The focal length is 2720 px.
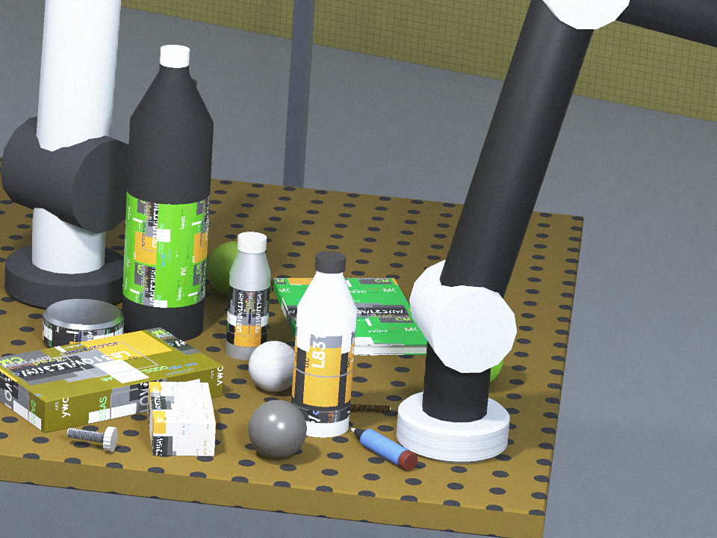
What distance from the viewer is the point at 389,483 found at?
2588mm

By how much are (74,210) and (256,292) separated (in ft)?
0.749

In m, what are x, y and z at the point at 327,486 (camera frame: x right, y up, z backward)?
(-0.029, -0.206, -2.570)

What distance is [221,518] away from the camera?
399.1cm

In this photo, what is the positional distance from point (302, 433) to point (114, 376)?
8.61 inches

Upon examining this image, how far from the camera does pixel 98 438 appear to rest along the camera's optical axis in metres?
2.609

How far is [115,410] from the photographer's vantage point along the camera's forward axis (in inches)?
105.76

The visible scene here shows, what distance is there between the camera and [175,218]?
2.844m

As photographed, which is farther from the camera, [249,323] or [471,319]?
[249,323]

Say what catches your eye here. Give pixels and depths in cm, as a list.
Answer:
- bottle (248, 297): 283.4 cm
- can (80, 321): 283.4 cm

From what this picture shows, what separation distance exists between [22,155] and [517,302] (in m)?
0.584

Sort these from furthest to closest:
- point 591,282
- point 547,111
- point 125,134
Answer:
point 125,134, point 591,282, point 547,111

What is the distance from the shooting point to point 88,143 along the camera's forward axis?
291.5 cm

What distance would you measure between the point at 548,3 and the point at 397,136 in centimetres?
335.9

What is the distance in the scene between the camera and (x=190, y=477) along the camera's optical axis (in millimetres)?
2576

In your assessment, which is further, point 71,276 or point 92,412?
point 71,276

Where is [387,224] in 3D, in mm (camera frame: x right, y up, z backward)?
(35, 54, -3306)

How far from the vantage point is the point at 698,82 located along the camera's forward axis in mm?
6127
